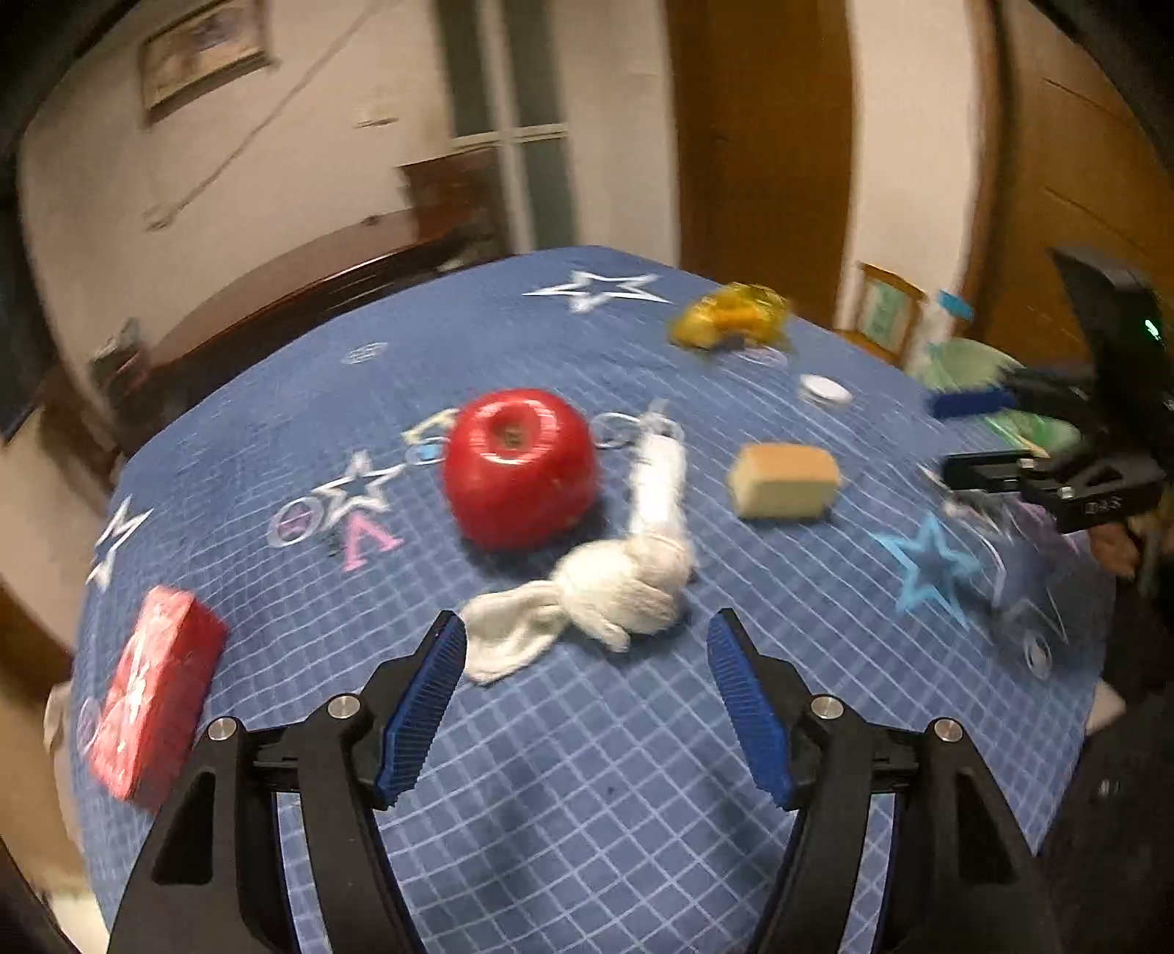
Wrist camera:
**Sorting the image centre and the blue cap near <952, 303> by x ascending, which comes first, the object or the centre?
a. the centre
b. the object**
a

**If a spotlight sweeping sideways lit the red apple near <519, 461> first and then the blue cap near <952, 303>, which way was it moving, left or right?
a. right
b. left**
a

**First claim: the red apple near <519, 461> is closer to the camera than the blue cap near <952, 303>. Second claim: the blue cap near <952, 303> is closer to the camera than the red apple near <519, 461>. Which should be rejected, the second claim or the first claim?
a. the second claim
b. the first claim**
a

